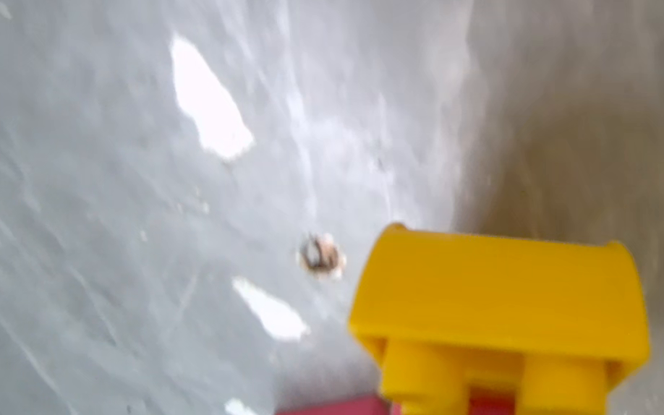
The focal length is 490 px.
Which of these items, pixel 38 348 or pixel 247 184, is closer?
pixel 247 184

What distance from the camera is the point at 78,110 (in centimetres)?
11.7

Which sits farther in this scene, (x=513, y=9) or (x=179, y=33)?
(x=179, y=33)

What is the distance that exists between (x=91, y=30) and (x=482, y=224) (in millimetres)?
82

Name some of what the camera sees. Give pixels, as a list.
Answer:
- yellow brick (500, 310)

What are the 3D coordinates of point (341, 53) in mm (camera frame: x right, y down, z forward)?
(3, -26, 92)

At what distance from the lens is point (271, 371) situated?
14.1 centimetres

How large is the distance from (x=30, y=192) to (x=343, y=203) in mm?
71

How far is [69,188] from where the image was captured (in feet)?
0.421

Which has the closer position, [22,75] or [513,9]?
[513,9]

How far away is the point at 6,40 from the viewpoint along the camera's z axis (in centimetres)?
11.3

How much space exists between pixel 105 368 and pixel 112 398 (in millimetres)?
11

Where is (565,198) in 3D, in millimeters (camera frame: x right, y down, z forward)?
(47, -1, 90)

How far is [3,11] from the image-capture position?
11.0 centimetres

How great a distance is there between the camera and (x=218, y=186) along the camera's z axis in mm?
116

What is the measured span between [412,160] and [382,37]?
0.023 meters

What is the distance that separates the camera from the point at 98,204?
128mm

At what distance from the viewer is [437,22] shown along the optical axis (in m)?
0.083
